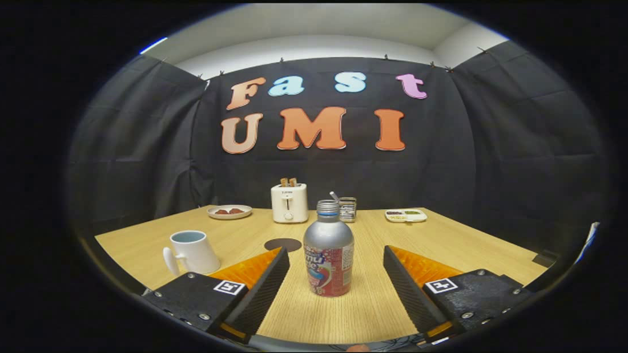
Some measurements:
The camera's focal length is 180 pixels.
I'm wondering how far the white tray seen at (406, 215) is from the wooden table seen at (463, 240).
29.6cm
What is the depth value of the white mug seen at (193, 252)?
24.2cm
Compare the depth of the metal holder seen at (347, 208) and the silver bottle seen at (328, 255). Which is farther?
the metal holder
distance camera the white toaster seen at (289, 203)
67.1cm
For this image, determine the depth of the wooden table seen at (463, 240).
35.4cm
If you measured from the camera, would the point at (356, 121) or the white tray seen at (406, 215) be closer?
the white tray seen at (406, 215)
